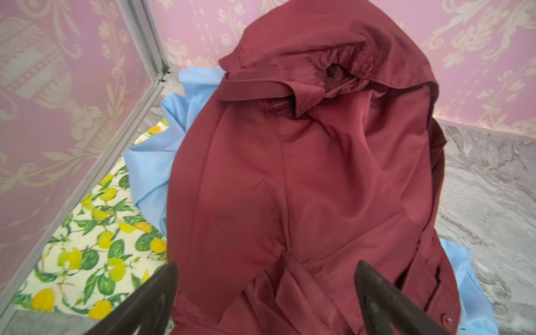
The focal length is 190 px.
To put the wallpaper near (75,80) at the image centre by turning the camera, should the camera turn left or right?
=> left
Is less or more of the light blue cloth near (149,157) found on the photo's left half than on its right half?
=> more
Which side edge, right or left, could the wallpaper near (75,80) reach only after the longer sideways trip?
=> right
